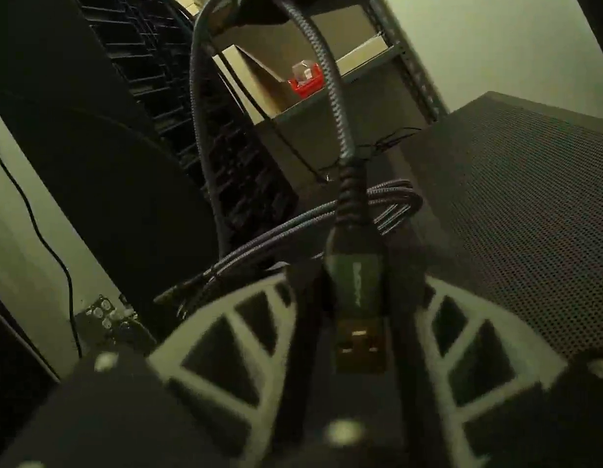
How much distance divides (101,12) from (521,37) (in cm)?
151.1

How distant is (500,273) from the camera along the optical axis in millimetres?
259

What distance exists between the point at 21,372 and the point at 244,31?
4.030 ft

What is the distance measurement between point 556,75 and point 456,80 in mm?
371

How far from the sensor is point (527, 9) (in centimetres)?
148.8

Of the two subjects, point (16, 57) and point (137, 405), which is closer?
point (137, 405)

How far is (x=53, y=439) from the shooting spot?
70 mm

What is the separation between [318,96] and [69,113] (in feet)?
3.260

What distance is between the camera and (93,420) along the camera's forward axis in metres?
0.073

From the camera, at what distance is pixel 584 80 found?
1.549 meters

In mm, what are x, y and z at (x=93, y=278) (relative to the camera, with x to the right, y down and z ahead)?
(-644, 146, 1528)

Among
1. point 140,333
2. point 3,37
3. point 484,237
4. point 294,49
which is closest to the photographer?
point 484,237

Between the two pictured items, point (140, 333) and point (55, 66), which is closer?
point (55, 66)

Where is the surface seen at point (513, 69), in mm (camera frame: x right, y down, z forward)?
(757, -571, 1566)

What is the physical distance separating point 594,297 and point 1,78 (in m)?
0.539

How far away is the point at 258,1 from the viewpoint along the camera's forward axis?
0.140 metres

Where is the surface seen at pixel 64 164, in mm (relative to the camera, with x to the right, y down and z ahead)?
(-242, -65, 485)

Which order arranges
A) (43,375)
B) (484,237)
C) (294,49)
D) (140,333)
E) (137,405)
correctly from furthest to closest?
(294,49), (140,333), (43,375), (484,237), (137,405)

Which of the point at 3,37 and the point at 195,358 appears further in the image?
the point at 3,37

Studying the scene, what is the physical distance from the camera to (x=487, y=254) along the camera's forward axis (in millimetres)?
282

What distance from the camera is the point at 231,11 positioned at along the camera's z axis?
0.146 m

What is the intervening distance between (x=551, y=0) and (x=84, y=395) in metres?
1.860

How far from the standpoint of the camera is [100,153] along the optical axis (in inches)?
18.69
